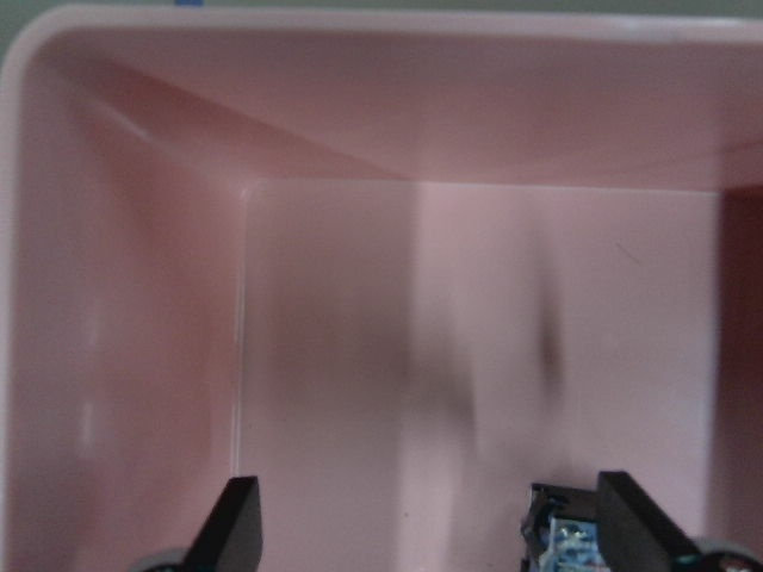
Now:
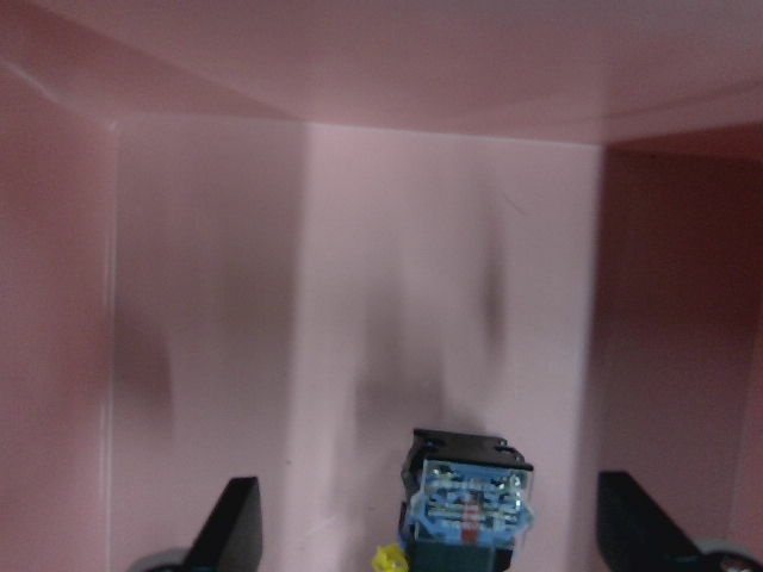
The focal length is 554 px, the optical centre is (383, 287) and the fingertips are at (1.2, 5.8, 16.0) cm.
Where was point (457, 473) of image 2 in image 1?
[586, 533]
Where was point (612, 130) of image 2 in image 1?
[727, 176]
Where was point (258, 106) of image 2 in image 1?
[372, 169]
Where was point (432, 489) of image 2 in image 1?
[561, 549]
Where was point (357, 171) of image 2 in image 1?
[466, 226]
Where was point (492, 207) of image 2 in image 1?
[607, 258]
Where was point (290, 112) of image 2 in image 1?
[401, 173]
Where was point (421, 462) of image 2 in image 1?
[546, 520]
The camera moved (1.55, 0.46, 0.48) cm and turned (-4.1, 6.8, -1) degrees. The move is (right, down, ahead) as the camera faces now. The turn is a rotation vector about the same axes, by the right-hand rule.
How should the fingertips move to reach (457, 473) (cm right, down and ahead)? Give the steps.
Same point in image 1: (586, 533)
Lens distortion: small
Corrected for the turn = (586, 533) rotated by (4.1, -6.8, 1) degrees = (506, 482)
Disparity in x = 506 - 457 = 49 px
Pixels from centre = 506 - 383 = 123 px
Depth = (focal length * move right - pixels from centre * move ahead) / disparity = (554 * 1.55 - 123 * 0.48) / 49 = (858.7 - 59.04) / 49 = 799.66 / 49 = 16.3 cm
Right of the camera = (x - centre x) * depth / focal length = (457 - 383) * 16.3 / 554 = 2.2 cm
Down from the camera = (y - centre y) * depth / focal length = (473 - 287) * 16.3 / 554 = 5.5 cm
Offset = (right, down, depth) - fingertips = (2.2, 5.5, 16.3) - (1.2, 5.8, 16.0) = (1.0, -0.3, 0.3) cm
Between the fingers? yes
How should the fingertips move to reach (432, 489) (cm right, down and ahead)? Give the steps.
Same point in image 1: (561, 549)
Lens distortion: small
Corrected for the turn = (561, 549) rotated by (4.1, -6.8, 1) degrees = (483, 498)
Disparity in x = 483 - 432 = 51 px
Pixels from centre = 483 - 383 = 100 px
Depth = (focal length * move right - pixels from centre * move ahead) / disparity = (554 * 1.55 - 100 * 0.48) / 51 = (858.7 - 48) / 51 = 810.7 / 51 = 15.9 cm
Right of the camera = (x - centre x) * depth / focal length = (432 - 383) * 15.9 / 554 = 1.4 cm
Down from the camera = (y - centre y) * depth / focal length = (489 - 287) * 15.9 / 554 = 5.8 cm
Offset = (right, down, depth) - fingertips = (1.4, 5.8, 15.9) - (1.2, 5.8, 16.0) = (0.2, 0.0, -0.1) cm
Between the fingers? yes
